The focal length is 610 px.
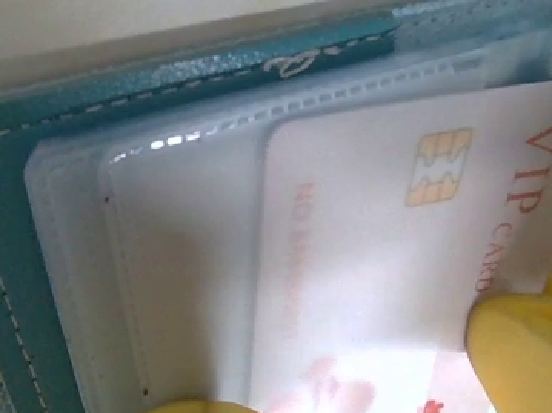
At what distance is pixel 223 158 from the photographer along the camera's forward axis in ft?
0.233

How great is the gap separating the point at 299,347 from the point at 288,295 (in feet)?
0.037

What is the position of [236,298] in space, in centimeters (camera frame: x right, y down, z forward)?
(-0.6, 1.3, 8.3)

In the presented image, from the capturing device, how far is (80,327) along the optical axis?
0.239 ft

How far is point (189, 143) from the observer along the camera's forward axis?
6.8 cm

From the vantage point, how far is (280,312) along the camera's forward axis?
8.8 cm

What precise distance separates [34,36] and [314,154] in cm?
3.6

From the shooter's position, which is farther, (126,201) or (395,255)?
(395,255)

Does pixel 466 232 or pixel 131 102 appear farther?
pixel 466 232

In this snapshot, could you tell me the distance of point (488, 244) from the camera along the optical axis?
0.330 ft

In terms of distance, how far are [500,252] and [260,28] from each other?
0.056 meters

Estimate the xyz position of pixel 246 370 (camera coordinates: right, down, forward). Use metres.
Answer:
(-0.005, 0.025, 0.091)

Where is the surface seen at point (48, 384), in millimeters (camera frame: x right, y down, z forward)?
(-30, 24, 76)

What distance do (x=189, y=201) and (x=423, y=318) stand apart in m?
0.051

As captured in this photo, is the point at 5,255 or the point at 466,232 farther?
the point at 466,232

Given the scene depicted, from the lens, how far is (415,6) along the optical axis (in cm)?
8.2

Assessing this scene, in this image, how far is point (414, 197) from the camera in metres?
0.088

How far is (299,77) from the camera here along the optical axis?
0.074 m

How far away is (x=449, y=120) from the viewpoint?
0.084 meters

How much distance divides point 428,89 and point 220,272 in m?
0.036

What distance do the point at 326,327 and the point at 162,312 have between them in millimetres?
28
